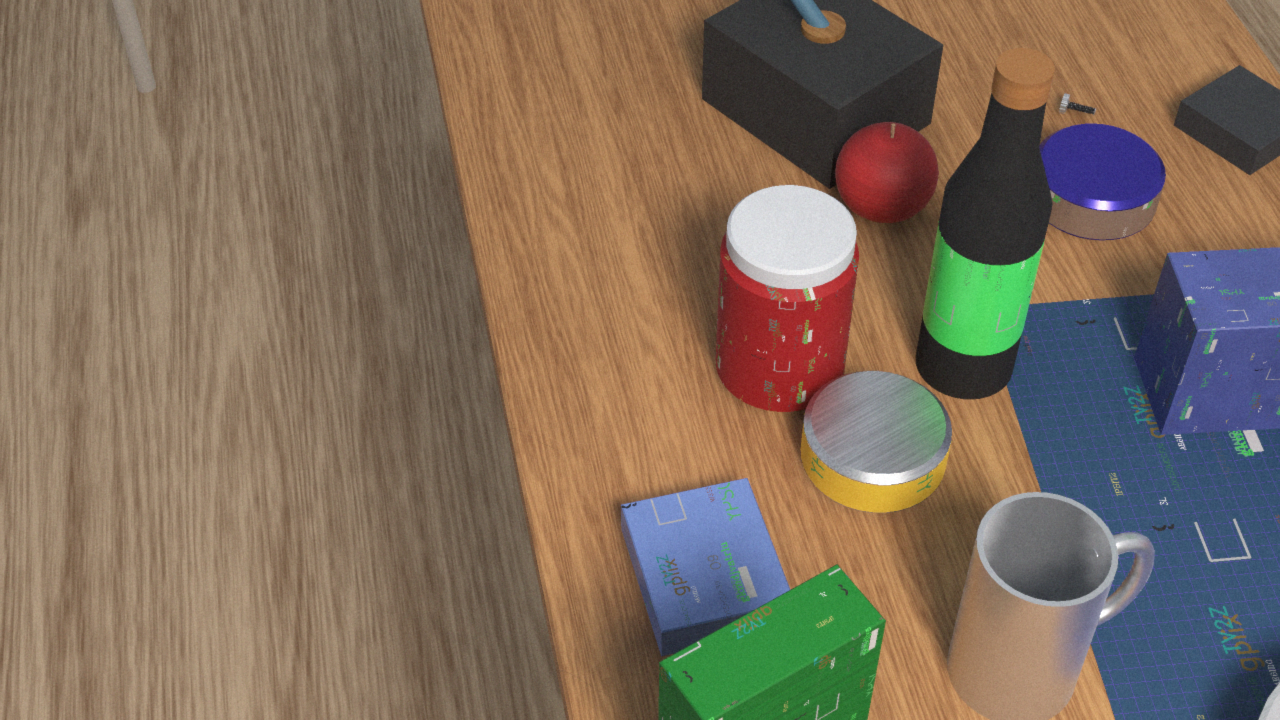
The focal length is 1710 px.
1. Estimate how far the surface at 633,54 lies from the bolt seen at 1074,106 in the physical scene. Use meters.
0.319
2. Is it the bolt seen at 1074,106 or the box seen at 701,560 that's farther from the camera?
bolt
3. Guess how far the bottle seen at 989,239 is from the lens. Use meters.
0.938
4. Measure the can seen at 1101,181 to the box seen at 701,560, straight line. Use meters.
0.396
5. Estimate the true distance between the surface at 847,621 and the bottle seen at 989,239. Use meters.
0.287
